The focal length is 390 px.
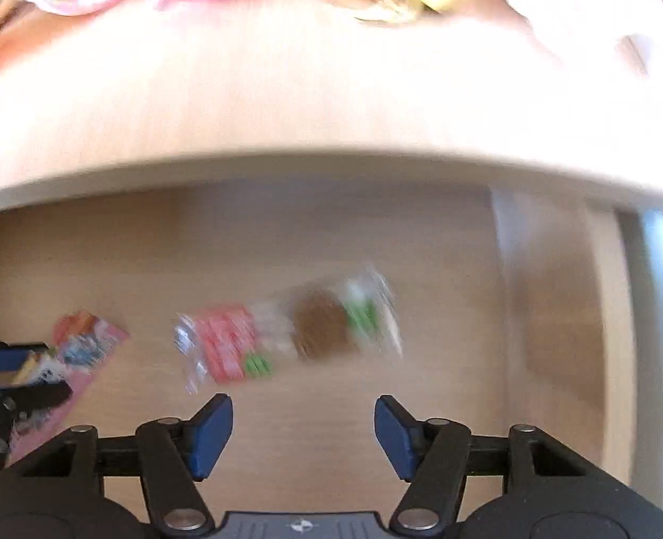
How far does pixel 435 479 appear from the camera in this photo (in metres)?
0.065

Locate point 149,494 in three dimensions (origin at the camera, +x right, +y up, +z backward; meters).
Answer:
(-0.032, -0.039, -0.056)

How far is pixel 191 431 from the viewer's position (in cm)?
8.5

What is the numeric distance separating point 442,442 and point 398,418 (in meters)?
0.020

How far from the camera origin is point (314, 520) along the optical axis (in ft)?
0.173

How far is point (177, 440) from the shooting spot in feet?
0.270

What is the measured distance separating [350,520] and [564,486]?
4.2 centimetres

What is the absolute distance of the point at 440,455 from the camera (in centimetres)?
7.4

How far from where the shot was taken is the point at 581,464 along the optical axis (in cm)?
6.5

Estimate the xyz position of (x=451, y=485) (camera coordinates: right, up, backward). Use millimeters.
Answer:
(23, -39, -63)

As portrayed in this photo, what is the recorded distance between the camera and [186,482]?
61 mm

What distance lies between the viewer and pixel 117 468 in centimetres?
6.9

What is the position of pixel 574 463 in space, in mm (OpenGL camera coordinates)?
(54, -40, -66)

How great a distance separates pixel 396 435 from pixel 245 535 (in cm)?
5.6

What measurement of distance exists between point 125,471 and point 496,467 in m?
0.085

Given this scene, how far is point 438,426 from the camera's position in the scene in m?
0.088
